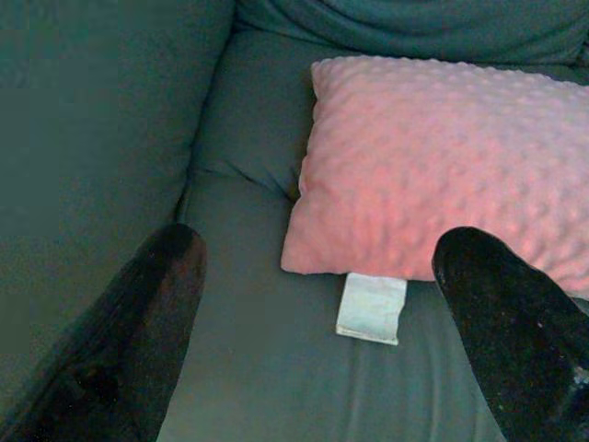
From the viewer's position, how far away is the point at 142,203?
0.263 m

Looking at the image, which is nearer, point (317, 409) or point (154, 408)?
point (154, 408)

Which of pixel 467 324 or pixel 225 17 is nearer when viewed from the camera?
pixel 467 324

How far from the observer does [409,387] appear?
267 mm

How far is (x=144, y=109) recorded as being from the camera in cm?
26.6

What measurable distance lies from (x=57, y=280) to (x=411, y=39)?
47.3cm

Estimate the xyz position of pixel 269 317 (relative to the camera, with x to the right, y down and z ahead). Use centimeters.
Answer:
(-2.1, 7.0, 27.4)

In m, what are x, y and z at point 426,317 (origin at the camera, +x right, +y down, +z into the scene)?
(0.099, 0.073, 0.285)

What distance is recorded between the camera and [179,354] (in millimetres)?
84

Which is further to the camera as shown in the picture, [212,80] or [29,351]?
[212,80]

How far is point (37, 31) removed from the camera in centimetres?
21.7

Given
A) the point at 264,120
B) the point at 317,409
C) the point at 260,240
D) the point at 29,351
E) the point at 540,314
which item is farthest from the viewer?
the point at 264,120

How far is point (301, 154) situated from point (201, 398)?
0.761 ft

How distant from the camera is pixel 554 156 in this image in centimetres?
28.7

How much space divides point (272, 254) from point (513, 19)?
0.456 metres

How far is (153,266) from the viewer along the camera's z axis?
76mm

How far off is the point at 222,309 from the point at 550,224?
9.70 inches

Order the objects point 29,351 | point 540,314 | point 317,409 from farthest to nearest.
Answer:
point 317,409, point 29,351, point 540,314

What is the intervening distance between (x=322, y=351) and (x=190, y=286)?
201mm

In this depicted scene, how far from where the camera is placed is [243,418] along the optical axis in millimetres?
253

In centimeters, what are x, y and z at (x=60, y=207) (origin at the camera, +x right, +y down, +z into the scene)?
(-13.3, -0.8, 20.6)

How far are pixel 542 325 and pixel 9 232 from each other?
226 mm

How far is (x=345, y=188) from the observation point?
11.16 inches
